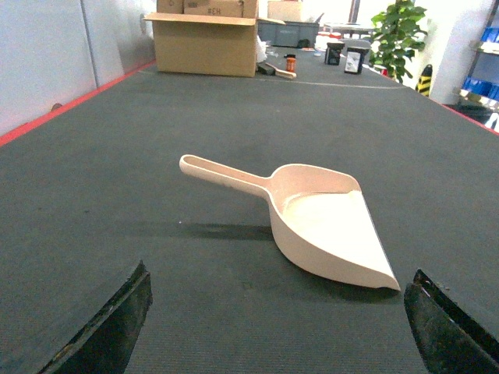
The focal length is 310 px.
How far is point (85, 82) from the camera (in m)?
1.111
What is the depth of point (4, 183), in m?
0.542
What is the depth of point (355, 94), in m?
1.276
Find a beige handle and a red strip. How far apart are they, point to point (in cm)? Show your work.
Beige handle: pixel (196, 167), depth ≈ 42.5 cm
Red strip: pixel (28, 126), depth ≈ 80.1 cm
Gap in the image plane ≈ 52.5 cm
Depth gap = 80.1 - 42.5 = 37.6 cm
Straight-line distance = √(gap in the image plane² + depth gap²) = √(52.5² + 37.6²) = 64.6 cm
